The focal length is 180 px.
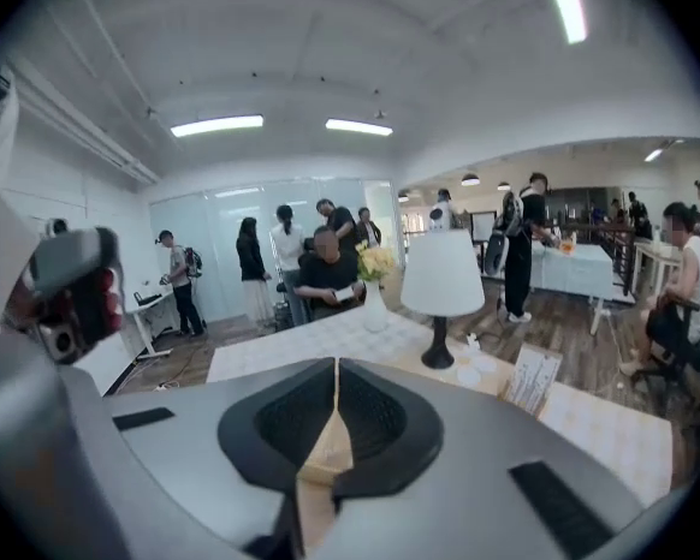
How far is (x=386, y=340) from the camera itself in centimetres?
64.7

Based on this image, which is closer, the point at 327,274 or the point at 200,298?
the point at 327,274

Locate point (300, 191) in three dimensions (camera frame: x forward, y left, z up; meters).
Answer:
(3.309, 0.983, 1.763)

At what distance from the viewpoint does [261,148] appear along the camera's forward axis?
2770 mm

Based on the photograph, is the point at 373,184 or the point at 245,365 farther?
the point at 373,184

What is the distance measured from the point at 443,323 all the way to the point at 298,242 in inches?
67.39

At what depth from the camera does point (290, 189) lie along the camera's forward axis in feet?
10.54

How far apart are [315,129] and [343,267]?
3622 millimetres

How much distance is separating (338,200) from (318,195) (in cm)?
46.9

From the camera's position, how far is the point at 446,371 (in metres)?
0.45

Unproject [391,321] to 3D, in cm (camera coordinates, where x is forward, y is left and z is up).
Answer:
(77.7, -18.1, -18.1)

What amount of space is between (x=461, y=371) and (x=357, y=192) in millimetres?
4146

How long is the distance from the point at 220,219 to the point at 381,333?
3.43 meters

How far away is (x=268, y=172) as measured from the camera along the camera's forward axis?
9.690 feet

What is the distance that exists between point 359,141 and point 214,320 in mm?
5012

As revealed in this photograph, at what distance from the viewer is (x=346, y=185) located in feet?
12.34

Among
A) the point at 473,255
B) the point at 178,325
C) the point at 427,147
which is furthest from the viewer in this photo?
the point at 427,147

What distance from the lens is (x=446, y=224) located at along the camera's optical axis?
2.27m

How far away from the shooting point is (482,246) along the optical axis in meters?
3.06

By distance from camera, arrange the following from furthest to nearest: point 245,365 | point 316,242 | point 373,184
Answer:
point 373,184 > point 316,242 > point 245,365

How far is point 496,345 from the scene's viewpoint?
143.4 cm

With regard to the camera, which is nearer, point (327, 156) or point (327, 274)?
point (327, 274)

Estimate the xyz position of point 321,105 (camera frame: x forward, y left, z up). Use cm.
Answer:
(247.9, 46.7, 318.0)
